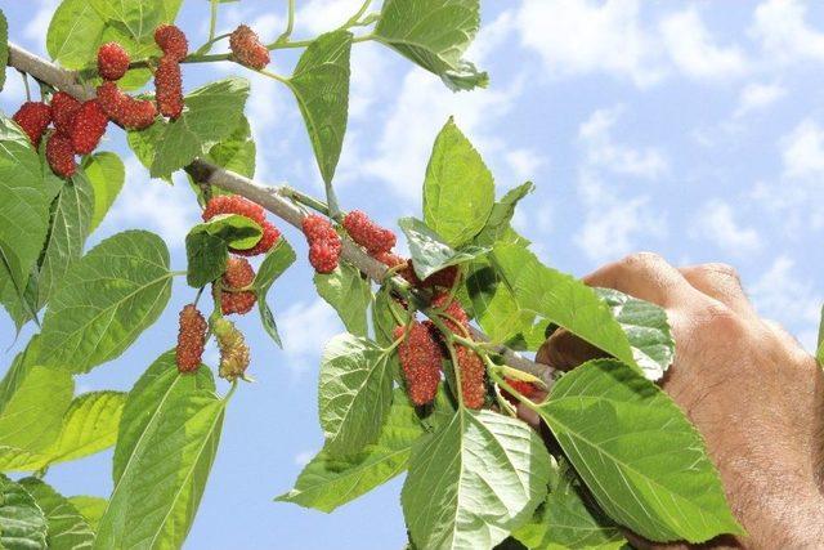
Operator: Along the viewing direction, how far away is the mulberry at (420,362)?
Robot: 566 millimetres.
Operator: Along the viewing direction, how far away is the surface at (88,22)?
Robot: 672 millimetres.
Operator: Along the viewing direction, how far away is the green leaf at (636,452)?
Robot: 538 millimetres.
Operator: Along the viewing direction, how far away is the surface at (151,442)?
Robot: 586 millimetres.
